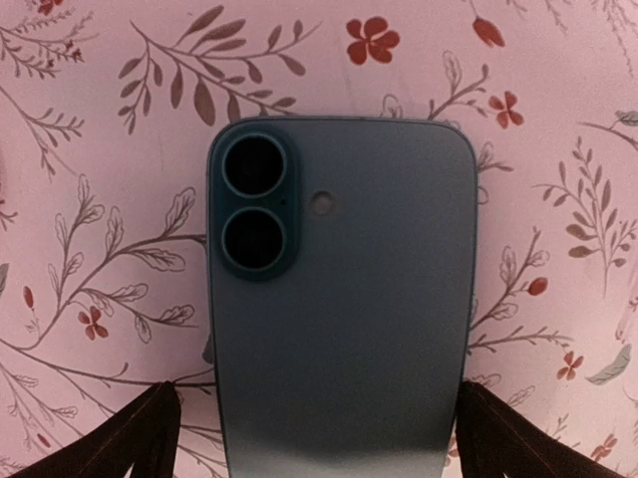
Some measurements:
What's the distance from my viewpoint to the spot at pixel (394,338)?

8.7 cm

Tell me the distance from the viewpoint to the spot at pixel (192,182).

9.0 cm

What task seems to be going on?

The gripper seems to be positioned to pick up a phone.

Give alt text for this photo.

Dark phone between gripper fingers on floral fabric

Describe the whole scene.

A dark phone lies face down on a pinkish surface printed with leafy branches and small red flowers. Its back shows two camera lenses stacked in the upper left corner. Two dark gripper fingertips reach in from the bottom, one on each side of it.

